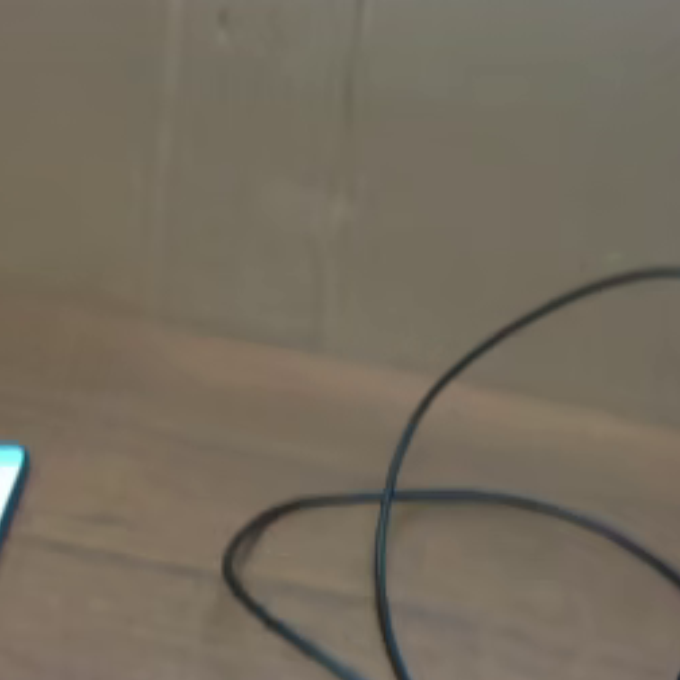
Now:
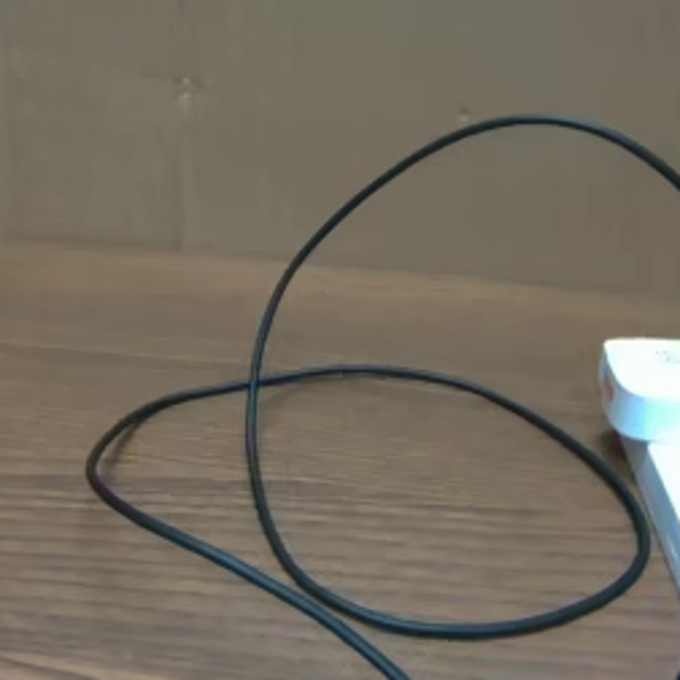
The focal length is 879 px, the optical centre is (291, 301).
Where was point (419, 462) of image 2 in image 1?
[547, 603]
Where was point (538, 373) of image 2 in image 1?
[675, 523]
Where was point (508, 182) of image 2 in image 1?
[655, 321]
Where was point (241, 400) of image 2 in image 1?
[372, 513]
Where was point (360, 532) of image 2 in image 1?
[484, 669]
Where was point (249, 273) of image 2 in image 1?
[382, 383]
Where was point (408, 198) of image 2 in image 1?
[550, 326]
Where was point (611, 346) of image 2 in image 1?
out of view
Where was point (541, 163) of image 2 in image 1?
out of view
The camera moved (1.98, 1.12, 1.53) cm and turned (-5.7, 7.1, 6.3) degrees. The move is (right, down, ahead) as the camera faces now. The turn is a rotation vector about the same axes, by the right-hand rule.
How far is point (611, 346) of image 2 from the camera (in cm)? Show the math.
In image 1: out of view, so can't triangulate
Estimated depth ≈ 42.7 cm
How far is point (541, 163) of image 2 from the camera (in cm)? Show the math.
In image 1: out of view, so can't triangulate
Estimated depth ≈ 58.8 cm
